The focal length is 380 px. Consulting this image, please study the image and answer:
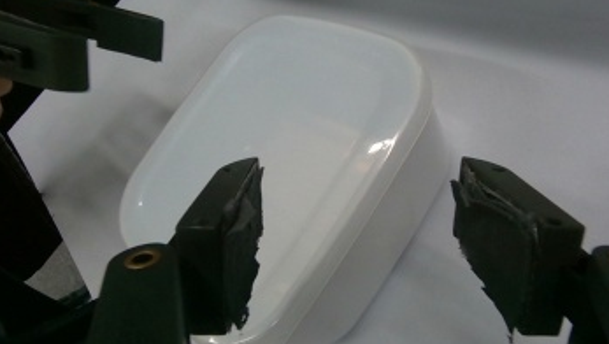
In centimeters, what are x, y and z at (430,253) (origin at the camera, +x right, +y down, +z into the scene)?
(5.4, 3.5, 16.2)

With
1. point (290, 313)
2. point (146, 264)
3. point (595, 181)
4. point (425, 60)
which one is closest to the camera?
point (146, 264)

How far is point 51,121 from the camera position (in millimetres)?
405

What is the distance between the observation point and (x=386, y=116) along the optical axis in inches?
4.82

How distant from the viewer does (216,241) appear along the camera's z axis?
69 millimetres

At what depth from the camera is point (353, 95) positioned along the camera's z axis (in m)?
0.133

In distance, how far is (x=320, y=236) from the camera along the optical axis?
118 millimetres

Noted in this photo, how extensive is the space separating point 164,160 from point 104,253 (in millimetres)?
139

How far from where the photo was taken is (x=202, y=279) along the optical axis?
7.1 centimetres

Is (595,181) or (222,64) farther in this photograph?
(222,64)

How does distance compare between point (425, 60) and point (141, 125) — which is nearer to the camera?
point (425, 60)

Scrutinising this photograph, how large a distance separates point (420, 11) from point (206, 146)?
0.487 feet

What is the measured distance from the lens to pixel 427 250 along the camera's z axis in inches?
6.42

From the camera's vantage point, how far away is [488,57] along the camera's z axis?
0.605ft

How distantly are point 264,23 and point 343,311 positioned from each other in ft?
0.444

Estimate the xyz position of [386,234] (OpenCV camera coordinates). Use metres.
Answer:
(0.036, 0.027, 0.166)

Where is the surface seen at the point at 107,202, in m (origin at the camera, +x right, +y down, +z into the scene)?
(-0.148, 0.023, 0.298)

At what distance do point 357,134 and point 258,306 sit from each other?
0.206 feet

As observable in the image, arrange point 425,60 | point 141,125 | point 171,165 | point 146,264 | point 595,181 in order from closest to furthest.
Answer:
point 146,264, point 595,181, point 171,165, point 425,60, point 141,125

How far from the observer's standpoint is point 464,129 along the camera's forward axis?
6.93 inches

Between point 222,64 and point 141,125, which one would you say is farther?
point 141,125

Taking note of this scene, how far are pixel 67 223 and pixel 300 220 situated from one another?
0.874 ft
